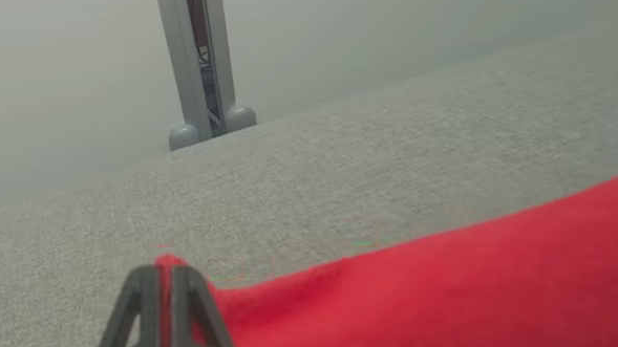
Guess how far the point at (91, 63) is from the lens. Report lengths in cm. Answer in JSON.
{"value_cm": 54.5}
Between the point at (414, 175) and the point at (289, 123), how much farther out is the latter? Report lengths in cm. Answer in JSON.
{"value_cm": 9.4}
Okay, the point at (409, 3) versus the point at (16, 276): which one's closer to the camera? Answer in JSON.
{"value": "point at (16, 276)"}
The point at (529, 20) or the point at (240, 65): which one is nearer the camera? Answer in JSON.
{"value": "point at (240, 65)"}
